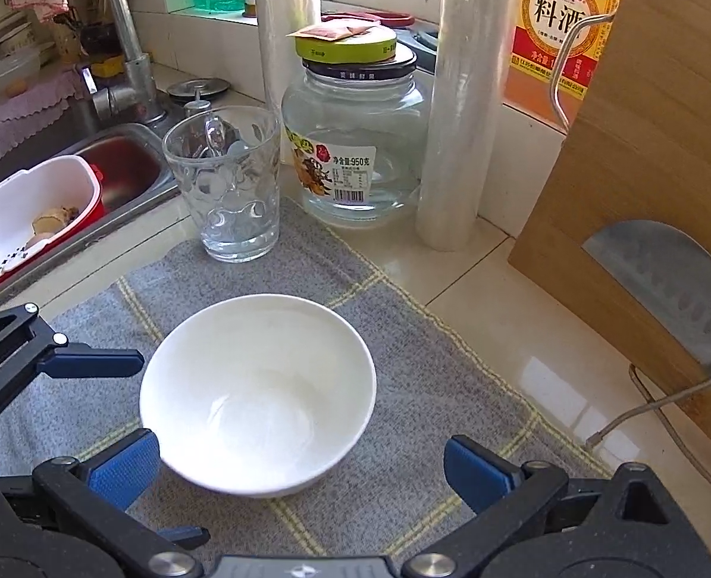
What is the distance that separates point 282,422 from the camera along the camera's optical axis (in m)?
0.239

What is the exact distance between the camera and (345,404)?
0.711ft

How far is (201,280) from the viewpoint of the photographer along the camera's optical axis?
0.316 metres

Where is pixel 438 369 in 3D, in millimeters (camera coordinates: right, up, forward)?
(52, -49, 269)

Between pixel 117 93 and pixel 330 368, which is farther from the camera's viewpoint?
pixel 117 93

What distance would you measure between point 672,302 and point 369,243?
0.230 m

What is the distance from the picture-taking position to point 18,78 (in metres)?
0.654

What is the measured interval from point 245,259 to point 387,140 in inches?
5.48

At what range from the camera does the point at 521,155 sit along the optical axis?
12.64 inches

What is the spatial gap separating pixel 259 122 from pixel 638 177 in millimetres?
253

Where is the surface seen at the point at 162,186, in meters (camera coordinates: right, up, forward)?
(-0.185, 0.103, 0.396)

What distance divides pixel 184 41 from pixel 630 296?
2.268 ft

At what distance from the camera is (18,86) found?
0.663 m

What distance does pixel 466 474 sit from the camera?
11.6 centimetres

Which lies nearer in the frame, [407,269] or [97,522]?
[97,522]

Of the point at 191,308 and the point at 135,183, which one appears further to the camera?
the point at 135,183

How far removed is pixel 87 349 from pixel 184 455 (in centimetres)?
7.8

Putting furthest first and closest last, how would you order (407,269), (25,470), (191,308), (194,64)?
(194,64), (407,269), (191,308), (25,470)

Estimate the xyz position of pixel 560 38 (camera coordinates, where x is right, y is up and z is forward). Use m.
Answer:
(0.146, 0.174, 0.247)

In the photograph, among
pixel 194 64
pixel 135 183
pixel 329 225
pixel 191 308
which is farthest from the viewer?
pixel 194 64

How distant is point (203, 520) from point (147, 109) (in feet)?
1.706

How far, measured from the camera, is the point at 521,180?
13.17 inches

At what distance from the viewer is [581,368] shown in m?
0.280
